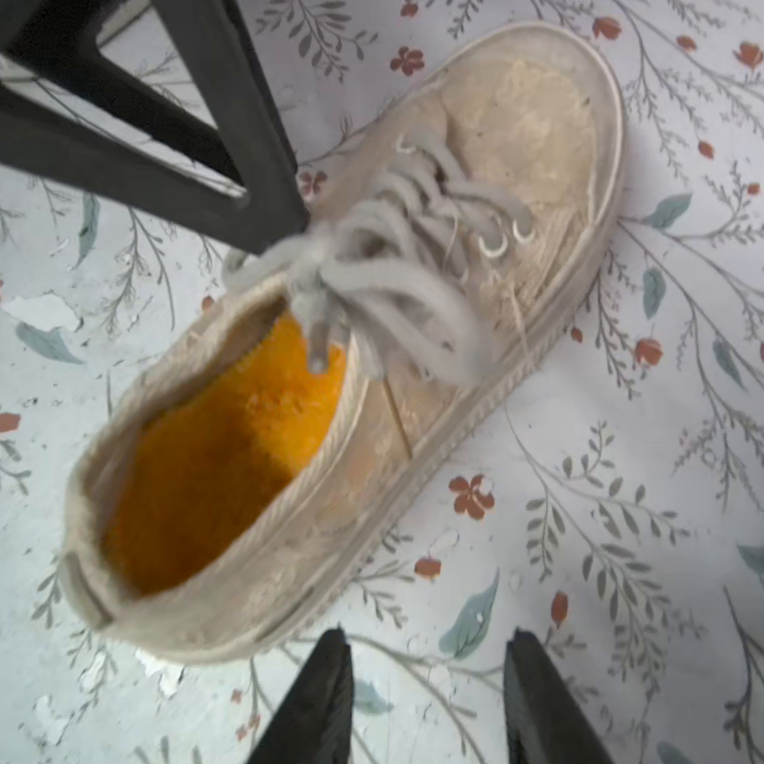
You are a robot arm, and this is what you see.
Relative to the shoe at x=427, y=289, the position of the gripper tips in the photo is lower.
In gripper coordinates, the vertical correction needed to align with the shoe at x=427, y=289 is 5.5 cm up.
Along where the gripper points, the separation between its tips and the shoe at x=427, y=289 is 4.8 cm.
